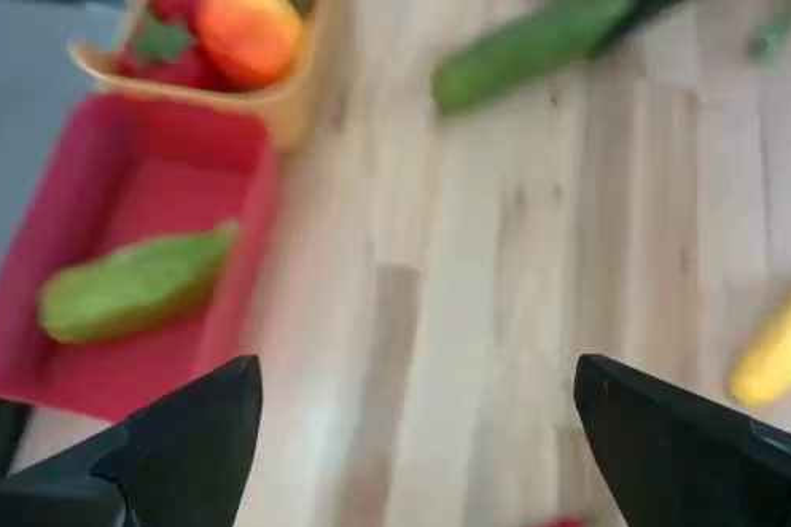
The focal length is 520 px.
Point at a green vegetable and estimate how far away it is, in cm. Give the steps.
Pixel: (109, 296)
Edges: (130, 247), (156, 325)
Apparent size = sqrt((156 - 130)**2 + (325 - 247)**2) = 82 px
Actual size ~ 4.8 cm
Distance from the camera = focal length * actual size / apparent size = 520 * 4.8 / 82 = 30.4 cm
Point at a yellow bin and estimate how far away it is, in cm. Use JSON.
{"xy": [282, 104], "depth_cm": 31.1}
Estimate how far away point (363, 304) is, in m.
0.335
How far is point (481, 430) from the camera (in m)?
0.308
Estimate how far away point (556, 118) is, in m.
0.374
